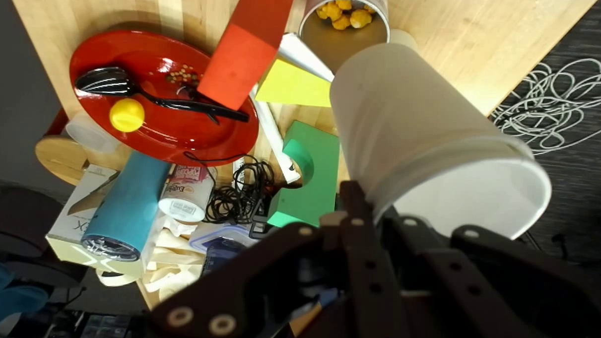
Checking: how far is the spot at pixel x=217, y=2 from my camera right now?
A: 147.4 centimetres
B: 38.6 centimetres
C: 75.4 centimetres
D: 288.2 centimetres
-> B
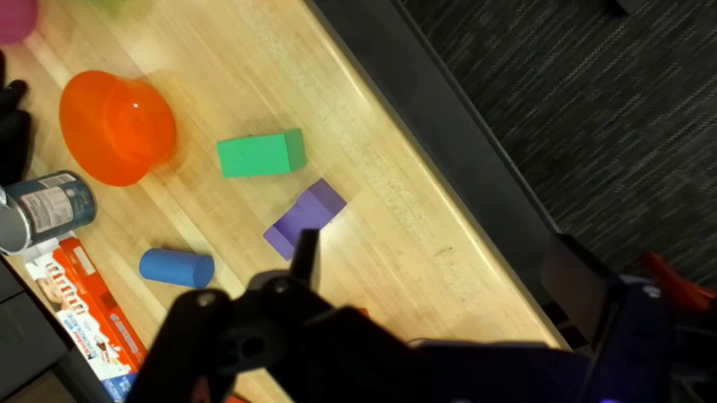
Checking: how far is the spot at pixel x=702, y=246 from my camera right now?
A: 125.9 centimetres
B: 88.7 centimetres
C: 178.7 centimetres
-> A
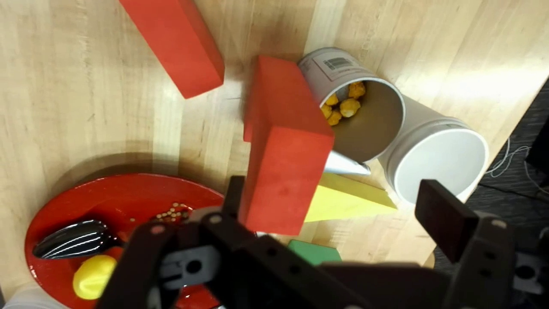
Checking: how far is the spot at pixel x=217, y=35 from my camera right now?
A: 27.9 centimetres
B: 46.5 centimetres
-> A
